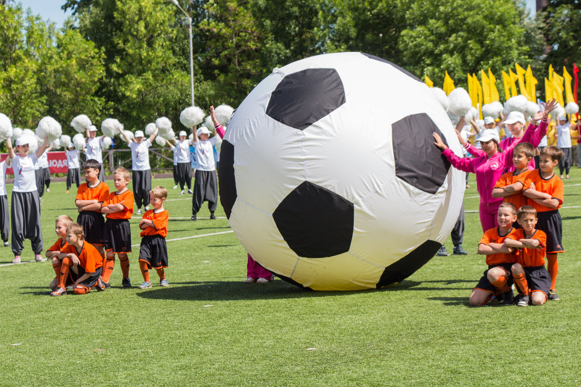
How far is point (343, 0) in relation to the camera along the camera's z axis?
46.2 meters

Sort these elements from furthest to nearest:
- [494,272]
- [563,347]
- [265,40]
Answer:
[265,40], [494,272], [563,347]

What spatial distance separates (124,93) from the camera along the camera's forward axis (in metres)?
48.2

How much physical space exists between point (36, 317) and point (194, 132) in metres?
8.77

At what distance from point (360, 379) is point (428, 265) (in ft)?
16.7

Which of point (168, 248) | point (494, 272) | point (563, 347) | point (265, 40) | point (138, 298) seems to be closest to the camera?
point (563, 347)

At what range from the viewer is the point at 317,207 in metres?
7.24

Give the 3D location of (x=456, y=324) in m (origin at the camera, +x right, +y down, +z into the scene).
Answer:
(1.35, 1.06, 6.44)

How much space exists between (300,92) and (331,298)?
2028 mm

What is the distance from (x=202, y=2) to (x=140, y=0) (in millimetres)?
7655

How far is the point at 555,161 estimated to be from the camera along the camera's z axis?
7475mm

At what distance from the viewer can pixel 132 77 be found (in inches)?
1857

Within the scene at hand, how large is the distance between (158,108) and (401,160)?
42.8 meters

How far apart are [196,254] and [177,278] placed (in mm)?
2304

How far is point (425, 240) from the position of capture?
25.2 feet

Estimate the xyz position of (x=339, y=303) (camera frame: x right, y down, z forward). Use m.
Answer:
(0.46, 1.04, 7.52)

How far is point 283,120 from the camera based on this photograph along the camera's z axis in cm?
746

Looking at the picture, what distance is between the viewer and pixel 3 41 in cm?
4645

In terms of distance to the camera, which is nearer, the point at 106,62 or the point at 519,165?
the point at 519,165

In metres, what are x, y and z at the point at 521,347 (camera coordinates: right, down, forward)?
(1.63, 1.09, 5.60)

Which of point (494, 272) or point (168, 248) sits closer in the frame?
point (494, 272)

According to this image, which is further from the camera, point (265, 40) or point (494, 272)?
point (265, 40)

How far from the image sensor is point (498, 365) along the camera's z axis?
5.15m
